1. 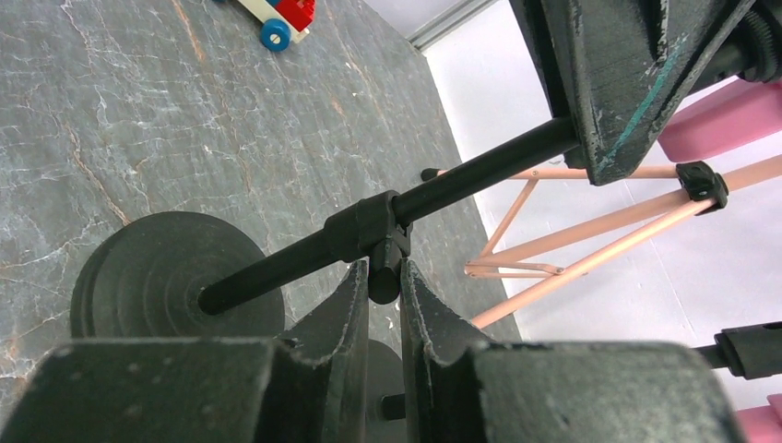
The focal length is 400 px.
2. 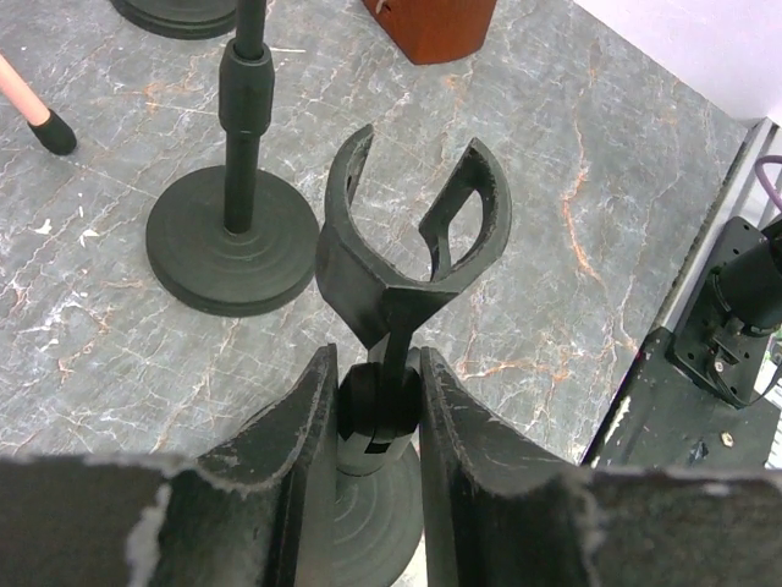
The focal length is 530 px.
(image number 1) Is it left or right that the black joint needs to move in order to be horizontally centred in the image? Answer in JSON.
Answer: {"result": "left"}
